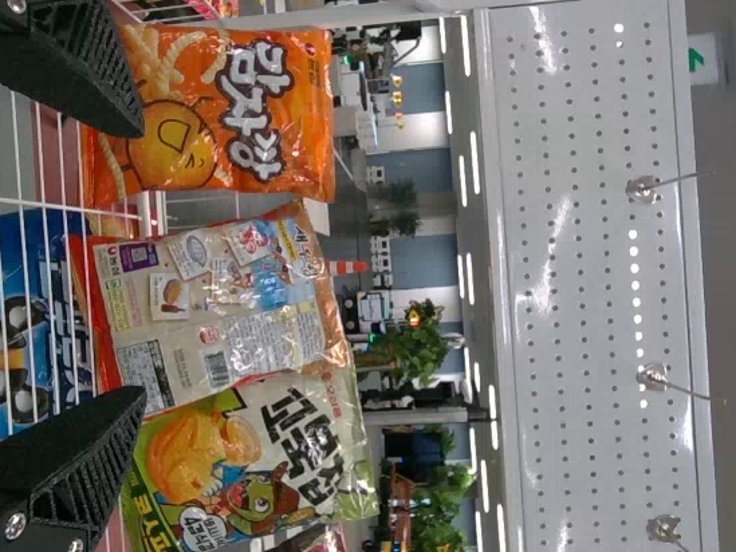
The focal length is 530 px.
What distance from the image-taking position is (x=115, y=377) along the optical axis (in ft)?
1.39

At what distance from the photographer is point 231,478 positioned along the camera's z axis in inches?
18.32

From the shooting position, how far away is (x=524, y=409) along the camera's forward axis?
50.5 cm

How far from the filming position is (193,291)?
1.443 ft

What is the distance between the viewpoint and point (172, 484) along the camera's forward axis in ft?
1.49

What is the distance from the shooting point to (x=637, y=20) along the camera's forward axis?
0.48m

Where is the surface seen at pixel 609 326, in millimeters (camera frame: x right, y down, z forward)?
(223, 46, 495)

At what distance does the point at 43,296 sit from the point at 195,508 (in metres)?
0.23

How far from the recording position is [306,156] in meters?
0.49

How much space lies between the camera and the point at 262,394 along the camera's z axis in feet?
1.60

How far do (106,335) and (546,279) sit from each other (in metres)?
0.39

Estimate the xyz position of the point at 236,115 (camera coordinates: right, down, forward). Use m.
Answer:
(-0.113, -0.138, 0.445)

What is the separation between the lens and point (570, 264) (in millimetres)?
494

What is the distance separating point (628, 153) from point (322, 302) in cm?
31.1

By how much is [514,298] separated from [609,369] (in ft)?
0.36

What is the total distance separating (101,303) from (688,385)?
520 millimetres

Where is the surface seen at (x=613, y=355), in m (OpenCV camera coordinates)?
(0.226, 0.074, 0.496)

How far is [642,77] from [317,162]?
309 millimetres
